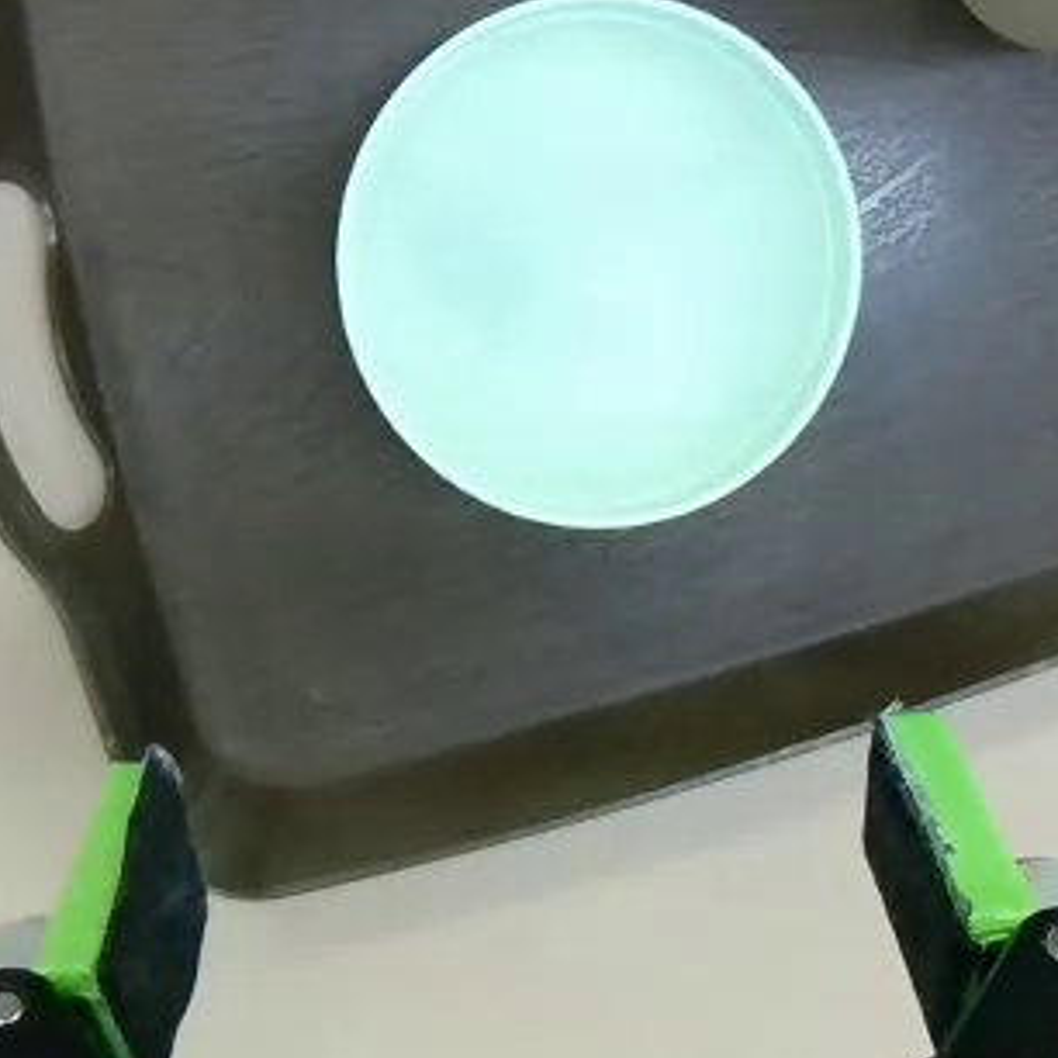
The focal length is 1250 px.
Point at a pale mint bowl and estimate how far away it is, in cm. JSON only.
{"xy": [596, 219], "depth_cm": 28.9}
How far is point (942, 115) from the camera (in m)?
0.34
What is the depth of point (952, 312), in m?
0.34
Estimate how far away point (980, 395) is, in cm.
34.5
